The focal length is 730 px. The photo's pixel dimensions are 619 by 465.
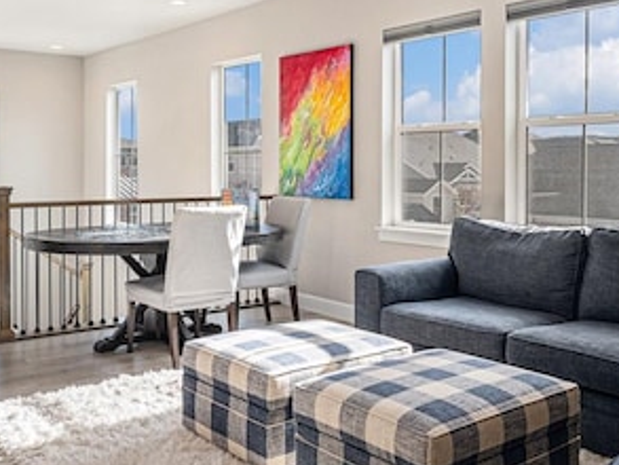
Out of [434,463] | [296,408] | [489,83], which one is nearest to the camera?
[434,463]

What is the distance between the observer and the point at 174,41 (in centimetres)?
747

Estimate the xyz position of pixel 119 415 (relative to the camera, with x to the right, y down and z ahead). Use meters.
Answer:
(-0.88, 0.83, 3.44)

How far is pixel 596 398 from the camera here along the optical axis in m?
3.03

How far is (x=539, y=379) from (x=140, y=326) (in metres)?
3.04

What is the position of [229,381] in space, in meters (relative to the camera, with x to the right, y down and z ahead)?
(-0.33, 0.59, 3.00)

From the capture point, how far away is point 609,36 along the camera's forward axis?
398 cm

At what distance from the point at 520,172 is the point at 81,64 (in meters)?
6.87

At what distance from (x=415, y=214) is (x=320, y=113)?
113cm

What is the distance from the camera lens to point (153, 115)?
7.90m

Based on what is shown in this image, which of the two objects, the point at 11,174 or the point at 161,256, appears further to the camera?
the point at 11,174

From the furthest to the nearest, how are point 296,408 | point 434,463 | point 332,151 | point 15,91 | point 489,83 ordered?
point 15,91, point 332,151, point 489,83, point 296,408, point 434,463

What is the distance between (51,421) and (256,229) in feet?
6.58

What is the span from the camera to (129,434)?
322 centimetres

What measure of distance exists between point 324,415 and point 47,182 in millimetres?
7787

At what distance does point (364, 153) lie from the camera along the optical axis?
17.6 ft

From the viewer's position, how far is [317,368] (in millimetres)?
2956

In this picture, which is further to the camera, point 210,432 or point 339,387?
point 210,432

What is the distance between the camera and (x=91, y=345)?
480 cm

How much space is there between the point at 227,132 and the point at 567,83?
11.9 ft

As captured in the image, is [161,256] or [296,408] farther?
[161,256]

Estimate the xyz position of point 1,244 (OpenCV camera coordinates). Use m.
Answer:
(-2.11, 0.07, 4.92)

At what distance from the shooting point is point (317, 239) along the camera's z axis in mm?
5829
